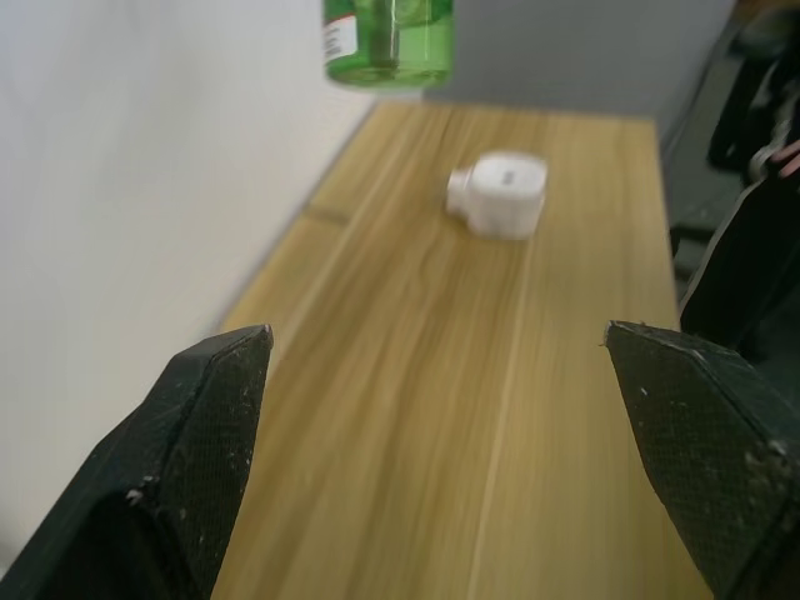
To fit around the mosquito repellent heater, the fingers should spread 8.1 centimeters.
